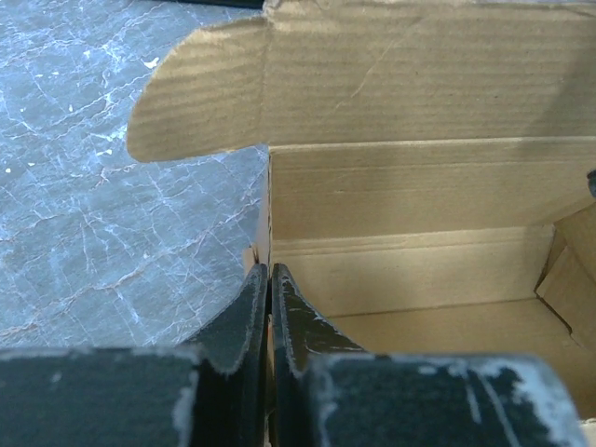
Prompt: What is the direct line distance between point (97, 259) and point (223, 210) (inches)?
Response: About 3.1 inches.

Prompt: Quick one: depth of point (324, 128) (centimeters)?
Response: The camera is 12.4 centimeters from point (324, 128).

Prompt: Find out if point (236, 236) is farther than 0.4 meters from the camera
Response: no

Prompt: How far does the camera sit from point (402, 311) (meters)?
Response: Somewhere near 0.245 meters.

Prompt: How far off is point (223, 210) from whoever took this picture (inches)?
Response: It's roughly 9.7 inches from the lens.

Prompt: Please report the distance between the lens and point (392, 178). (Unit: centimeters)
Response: It's about 15.9 centimeters away.

